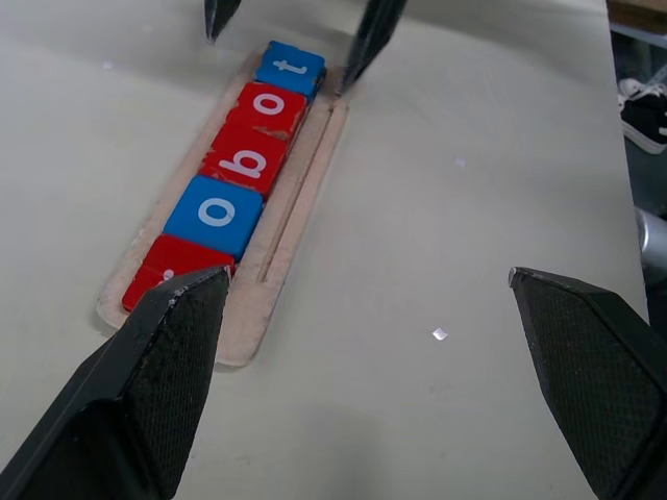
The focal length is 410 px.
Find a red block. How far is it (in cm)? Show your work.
Pixel: (269, 109)
Edges: (236, 100), (301, 121)
Apparent size = √((301 - 236)² + (121 - 100)²) = 68 px
Physical size ≈ 3.2 cm
Distance = focal length · physical size / apparent size = 410 · 3.2 / 68 = 19.3 cm
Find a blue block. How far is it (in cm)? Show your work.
Pixel: (216, 213)
Edges: (180, 201), (254, 229)
Apparent size = √((254 - 180)² + (229 - 201)²) = 79 px
Physical size ≈ 3.2 cm
Distance = focal length · physical size / apparent size = 410 · 3.2 / 79 = 16.6 cm
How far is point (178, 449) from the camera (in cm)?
7.0
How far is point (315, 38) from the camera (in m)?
0.238
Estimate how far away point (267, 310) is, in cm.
15.0
